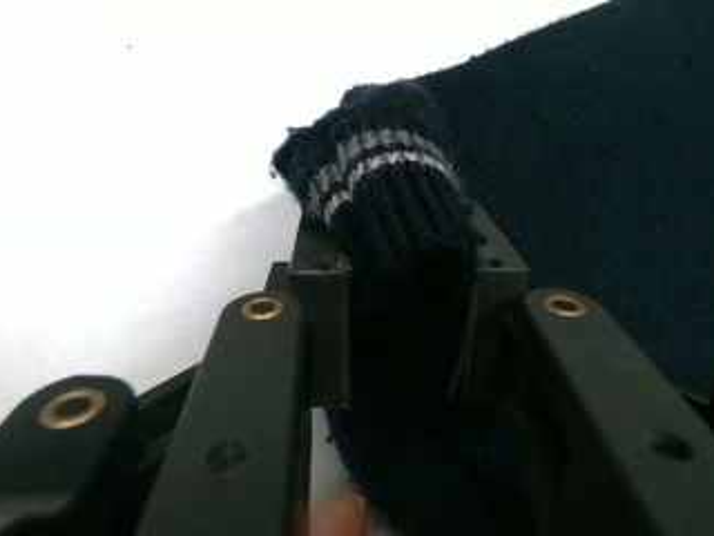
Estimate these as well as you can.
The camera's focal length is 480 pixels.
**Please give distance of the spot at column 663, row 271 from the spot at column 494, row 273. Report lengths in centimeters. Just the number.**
9.6

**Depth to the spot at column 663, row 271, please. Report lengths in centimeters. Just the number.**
15.0

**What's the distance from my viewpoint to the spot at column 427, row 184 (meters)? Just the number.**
0.094

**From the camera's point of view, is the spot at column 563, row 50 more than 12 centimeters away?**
Yes.

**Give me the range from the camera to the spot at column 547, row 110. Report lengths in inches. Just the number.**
6.6

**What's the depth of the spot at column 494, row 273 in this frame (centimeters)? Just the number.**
8.6

